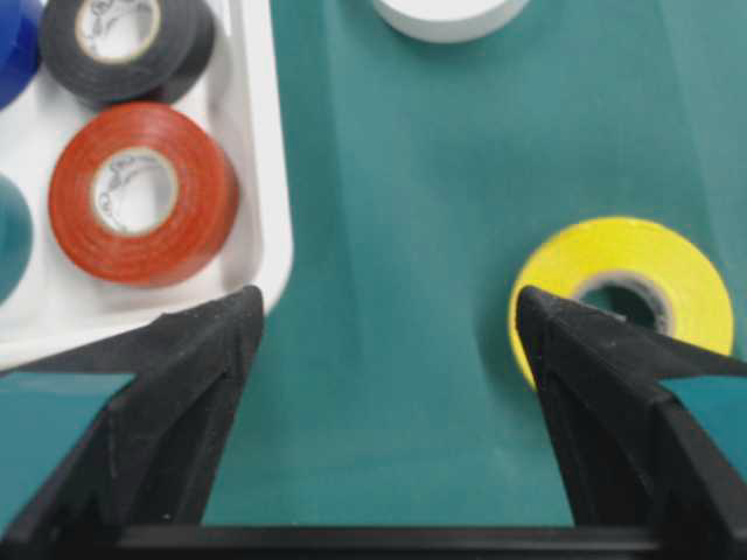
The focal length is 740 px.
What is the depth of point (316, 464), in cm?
28.4
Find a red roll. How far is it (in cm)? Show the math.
Position in the image: (133, 140)
Endpoints: (76, 264), (206, 135)
Apparent size = √((206 - 76)² + (264 - 135)²) = 183 px
True size ≈ 7.2 cm
Distance from the camera = focal length × true size / apparent size = 740 × 7.2 / 183 = 29.1 cm
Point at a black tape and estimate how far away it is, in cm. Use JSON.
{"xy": [167, 69], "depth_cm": 30.1}
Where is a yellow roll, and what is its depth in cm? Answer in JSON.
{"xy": [632, 253], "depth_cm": 26.1}
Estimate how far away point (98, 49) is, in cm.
31.7
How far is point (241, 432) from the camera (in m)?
0.291
